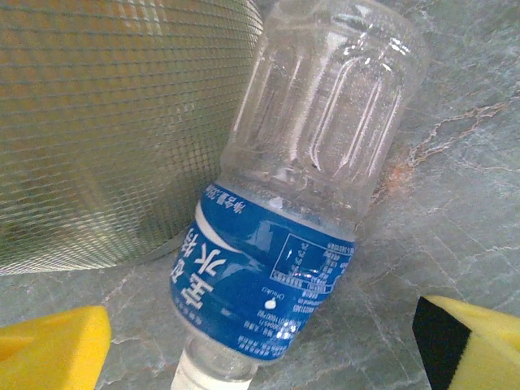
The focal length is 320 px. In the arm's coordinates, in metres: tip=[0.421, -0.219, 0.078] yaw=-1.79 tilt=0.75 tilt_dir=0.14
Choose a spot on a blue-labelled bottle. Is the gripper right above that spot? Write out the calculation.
Blue-labelled bottle: pixel (266, 252)
Where the gripper would land: (265, 312)
Offset right in the picture ≈ 0.001 m
Offset up in the picture ≈ 0.018 m
Picture right, in the arm's axes = (cos(yaw), sin(yaw)) = (cos(-1.79), sin(-1.79)) = (-0.217, -0.976)
Picture up, in the arm's axes = (-sin(yaw), cos(yaw)) = (0.976, -0.217)
Move = offset right · picture right + offset up · picture up = 0.001 · (-0.217, -0.976) + 0.018 · (0.976, -0.217) = (0.017, -0.005) m
New position = tip + move = (0.421, -0.219) + (0.017, -0.005) = (0.438, -0.224) m
Length of the move = √(0.017² + (-0.005)²) = 0.018 m
Lined up (within 0.02 m)? 0.018 < 0.02, so yes
